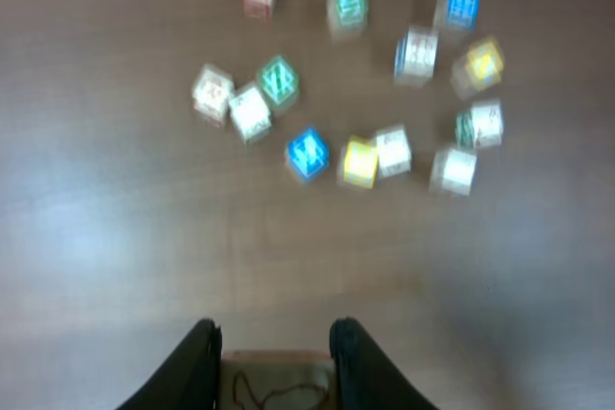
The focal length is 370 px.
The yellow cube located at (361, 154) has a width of 3 cm.
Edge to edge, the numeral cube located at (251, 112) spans 3 cm.
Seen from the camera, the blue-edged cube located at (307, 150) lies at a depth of 35 cm.
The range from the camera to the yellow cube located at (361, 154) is 35 cm.
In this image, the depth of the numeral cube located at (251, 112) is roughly 34 cm.
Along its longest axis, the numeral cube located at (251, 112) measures 5 cm.
